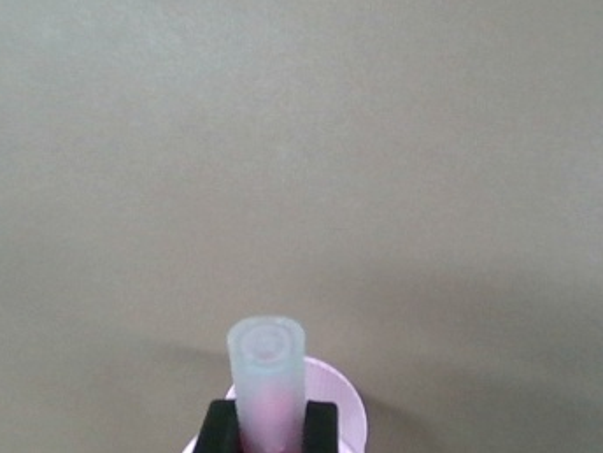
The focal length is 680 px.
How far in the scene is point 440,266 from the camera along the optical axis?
0.365 m

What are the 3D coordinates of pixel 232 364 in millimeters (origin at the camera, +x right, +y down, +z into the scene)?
(-15, 30, 149)

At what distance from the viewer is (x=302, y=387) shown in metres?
0.152

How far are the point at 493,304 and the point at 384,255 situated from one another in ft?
0.210

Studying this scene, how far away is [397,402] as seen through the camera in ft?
1.221

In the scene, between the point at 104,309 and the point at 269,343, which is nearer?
the point at 269,343

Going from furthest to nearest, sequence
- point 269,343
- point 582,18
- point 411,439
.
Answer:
point 411,439 → point 582,18 → point 269,343

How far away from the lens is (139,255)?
0.379 metres

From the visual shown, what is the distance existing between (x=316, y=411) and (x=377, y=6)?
0.853ft

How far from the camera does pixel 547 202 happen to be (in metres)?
0.358

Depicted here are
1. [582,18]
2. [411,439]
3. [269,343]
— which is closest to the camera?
[269,343]

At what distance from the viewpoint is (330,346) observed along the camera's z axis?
37.3 cm

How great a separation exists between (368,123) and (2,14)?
21.2cm

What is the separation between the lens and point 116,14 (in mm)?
371

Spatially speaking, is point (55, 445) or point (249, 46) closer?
point (249, 46)

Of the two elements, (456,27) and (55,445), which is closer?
(456,27)

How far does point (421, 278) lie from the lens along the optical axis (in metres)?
0.366

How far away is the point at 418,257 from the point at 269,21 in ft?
0.491

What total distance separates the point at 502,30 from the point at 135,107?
20.1 centimetres

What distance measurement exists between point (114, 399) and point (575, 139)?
0.290 m

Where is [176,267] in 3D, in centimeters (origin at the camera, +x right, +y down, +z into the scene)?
(-6.9, 2.3, 37.8)

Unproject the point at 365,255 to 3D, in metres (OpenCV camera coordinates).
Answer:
(0.035, 0.016, 0.368)

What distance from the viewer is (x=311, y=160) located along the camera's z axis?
1.205 ft
